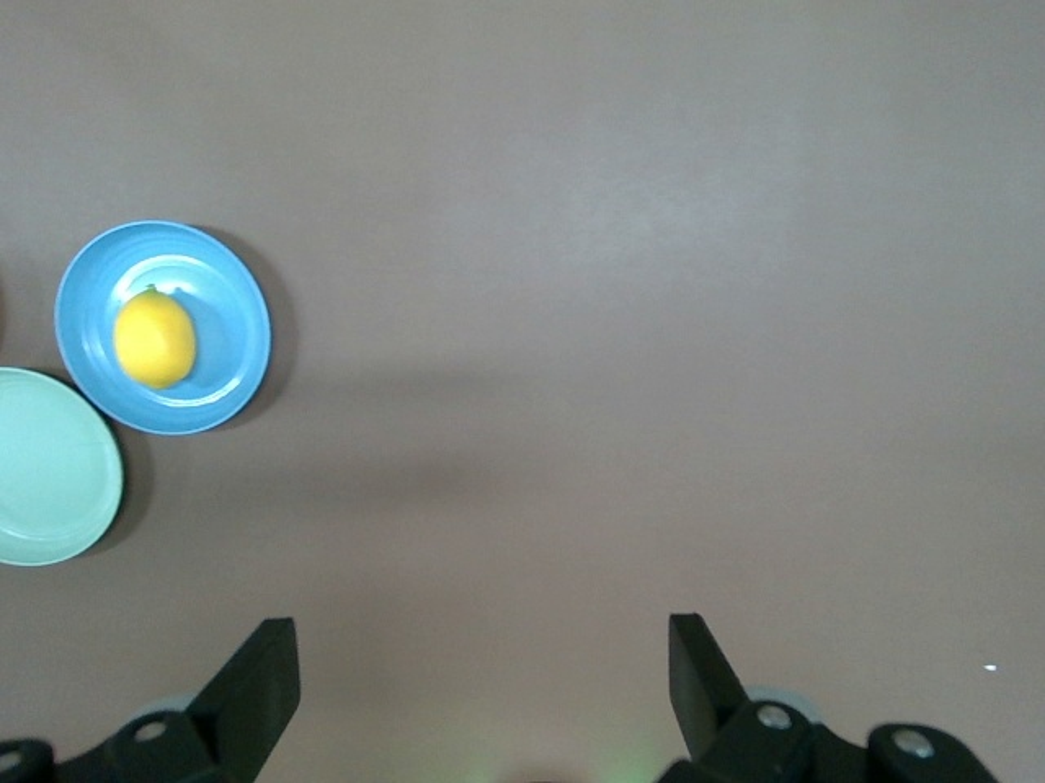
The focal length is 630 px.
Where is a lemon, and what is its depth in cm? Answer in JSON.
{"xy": [154, 335], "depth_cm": 54.8}
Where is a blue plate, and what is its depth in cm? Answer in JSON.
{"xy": [172, 256], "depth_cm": 58.3}
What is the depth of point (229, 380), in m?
0.600
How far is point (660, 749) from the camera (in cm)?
66.9
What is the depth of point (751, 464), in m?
0.614
